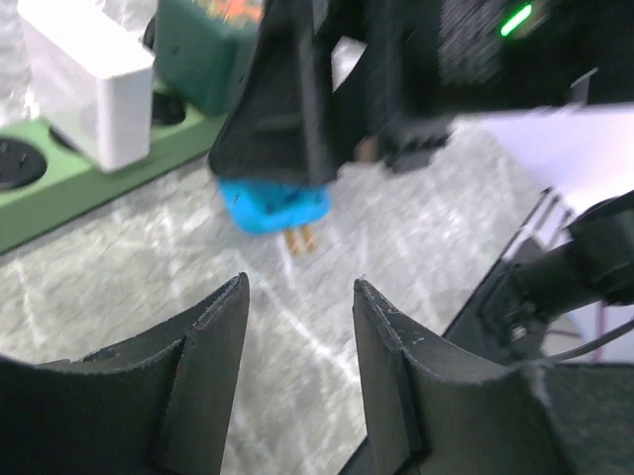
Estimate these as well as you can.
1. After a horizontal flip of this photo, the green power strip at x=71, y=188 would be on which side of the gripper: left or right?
Right.
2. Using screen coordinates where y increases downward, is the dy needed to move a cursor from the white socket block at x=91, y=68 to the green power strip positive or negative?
Positive.
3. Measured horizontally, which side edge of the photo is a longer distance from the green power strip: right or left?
Right.
